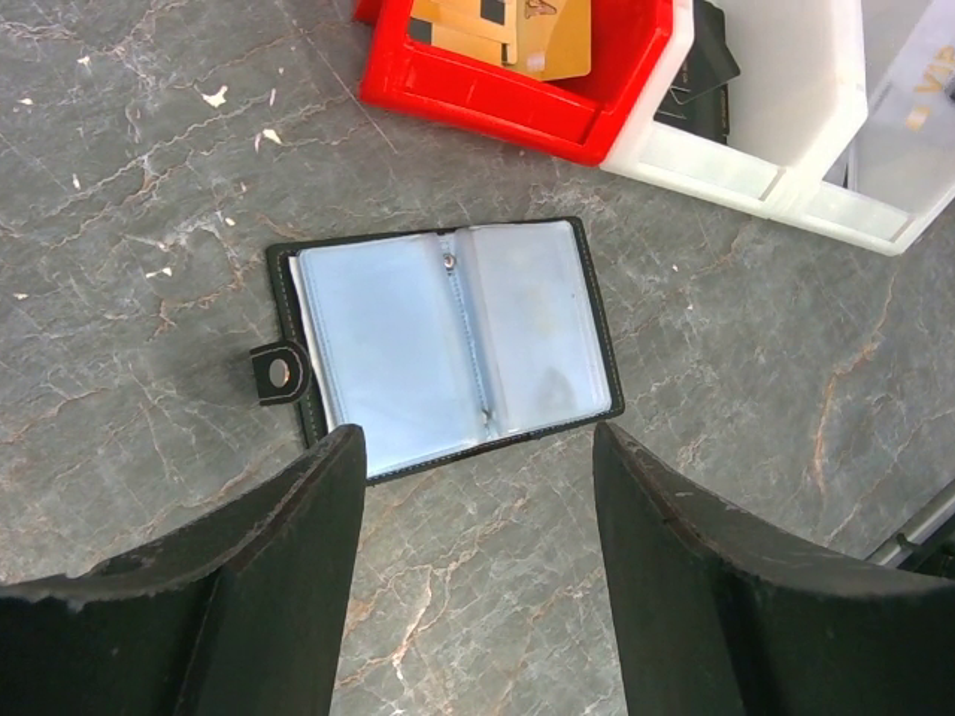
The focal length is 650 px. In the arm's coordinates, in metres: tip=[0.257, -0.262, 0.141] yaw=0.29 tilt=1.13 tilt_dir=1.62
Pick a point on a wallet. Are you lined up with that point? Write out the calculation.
Wallet: pixel (442, 349)
Going straight down, the gripper lands at: (340, 460)
Offset right in the image ≈ 0.039 m
Offset up in the image ≈ 0.047 m
Image right, in the arm's axes = (cos(yaw), sin(yaw)) = (cos(0.29), sin(0.29)) = (0.958, 0.286)
Image up, in the arm's axes = (-sin(yaw), cos(yaw)) = (-0.286, 0.958)
Move = offset right × image right + offset up × image up = 0.039 × (0.958, 0.286) + 0.047 × (-0.286, 0.958) = (0.024, 0.056) m
Goal = tip + move = (0.257, -0.262) + (0.024, 0.056) = (0.281, -0.206) m
Length of the move = √(0.024² + 0.056²) = 0.061 m
Lined up (within 0.02 m)? 0.061 ≥ 0.02, so no
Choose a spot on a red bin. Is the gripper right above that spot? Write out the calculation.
Red bin: pixel (561, 118)
Going straight down, the gripper lands at: (340, 460)
Offset right in the image ≈ 0.083 m
Offset up in the image ≈ 0.151 m
Image right, in the arm's axes = (cos(yaw), sin(yaw)) = (cos(0.29), sin(0.29)) = (0.958, 0.286)
Image up, in the arm's axes = (-sin(yaw), cos(yaw)) = (-0.286, 0.958)
Move = offset right × image right + offset up × image up = 0.083 × (0.958, 0.286) + 0.151 × (-0.286, 0.958) = (0.036, 0.168) m
Goal = tip + move = (0.257, -0.262) + (0.036, 0.168) = (0.293, -0.094) m
Length of the move = √(0.036² + 0.168²) = 0.172 m
Lined up (within 0.02 m)? 0.172 ≥ 0.02, so no
